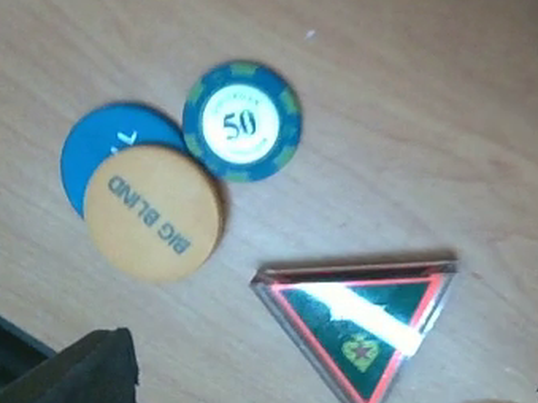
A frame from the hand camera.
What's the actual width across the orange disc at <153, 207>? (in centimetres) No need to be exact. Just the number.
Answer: 5
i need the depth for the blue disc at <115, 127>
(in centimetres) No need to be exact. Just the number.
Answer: 21
